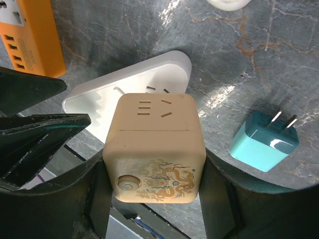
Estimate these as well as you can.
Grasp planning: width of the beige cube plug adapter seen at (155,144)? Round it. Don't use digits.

five centimetres

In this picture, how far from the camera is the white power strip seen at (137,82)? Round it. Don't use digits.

seventeen centimetres

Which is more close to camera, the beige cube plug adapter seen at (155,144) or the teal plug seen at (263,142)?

the beige cube plug adapter

